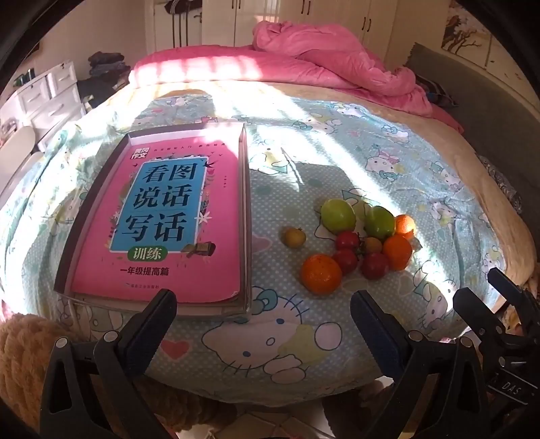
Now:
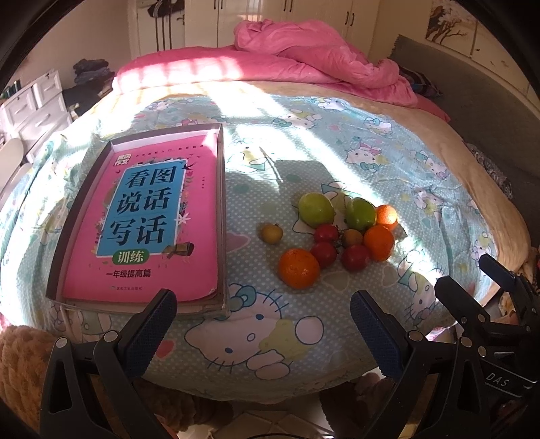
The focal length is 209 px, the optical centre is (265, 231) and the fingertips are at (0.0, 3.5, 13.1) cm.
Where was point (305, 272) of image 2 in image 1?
[328, 279]
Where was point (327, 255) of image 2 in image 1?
[348, 262]
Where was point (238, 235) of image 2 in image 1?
[260, 237]
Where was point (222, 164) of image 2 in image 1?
[245, 164]
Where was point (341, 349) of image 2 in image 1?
[356, 355]
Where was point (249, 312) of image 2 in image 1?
[270, 316]
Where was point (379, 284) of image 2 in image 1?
[395, 292]
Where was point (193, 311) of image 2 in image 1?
[215, 314]
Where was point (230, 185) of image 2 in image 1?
[252, 186]
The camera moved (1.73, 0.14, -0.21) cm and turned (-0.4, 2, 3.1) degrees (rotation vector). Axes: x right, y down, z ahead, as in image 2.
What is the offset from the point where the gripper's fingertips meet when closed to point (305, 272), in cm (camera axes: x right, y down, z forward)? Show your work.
In image 1: (328, 279)
Lens distortion: too large to triangulate
Estimated depth ≈ 19.1 cm
Right of the camera ≈ 3.7 cm
Down from the camera ≈ 3.9 cm
From the fingertips = (right, down, depth) − fingertips = (3.7, 3.9, 19.1) − (0.0, 3.5, 13.1) = (3.7, 0.4, 6.0) cm
Would closing now pinch that exact spot? no
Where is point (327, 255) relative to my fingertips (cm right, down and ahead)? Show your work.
In image 1: (348, 262)
Lens distortion: too large to triangulate
Estimated depth ≈ 21.1 cm
Right of the camera ≈ 6.5 cm
Down from the camera ≈ 2.6 cm
From the fingertips = (right, down, depth) − fingertips = (6.5, 2.6, 21.1) − (0.0, 3.5, 13.1) = (6.5, -0.9, 8.0) cm
Would closing now pinch that exact spot? no
